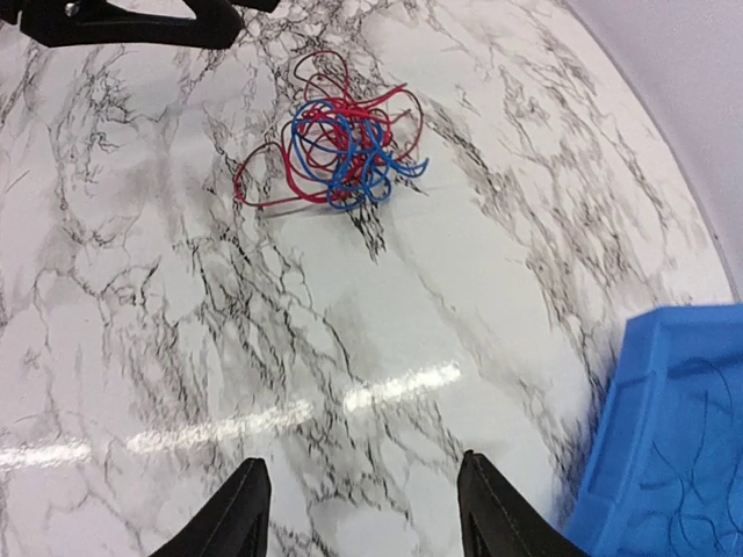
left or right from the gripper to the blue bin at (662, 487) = right
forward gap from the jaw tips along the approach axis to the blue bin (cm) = 5
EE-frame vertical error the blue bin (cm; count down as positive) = 13
